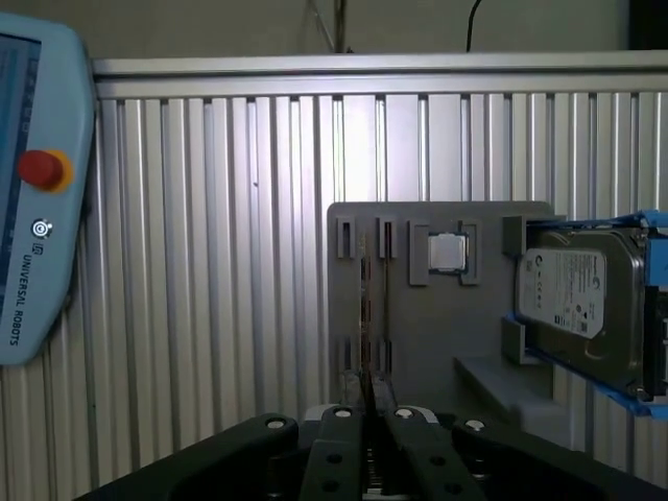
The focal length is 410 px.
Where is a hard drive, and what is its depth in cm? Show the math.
Position in the image: (592, 305)
Edge pixels: (591, 221), (591, 379)
Apparent size = 379 - 221 = 158 px
Physical size ≈ 10.4 cm
Distance = focal length × physical size / apparent size = 410 × 10.4 / 158 = 27.0 cm
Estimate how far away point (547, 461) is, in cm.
9.1
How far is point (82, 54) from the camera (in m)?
0.346
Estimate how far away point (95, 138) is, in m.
0.372
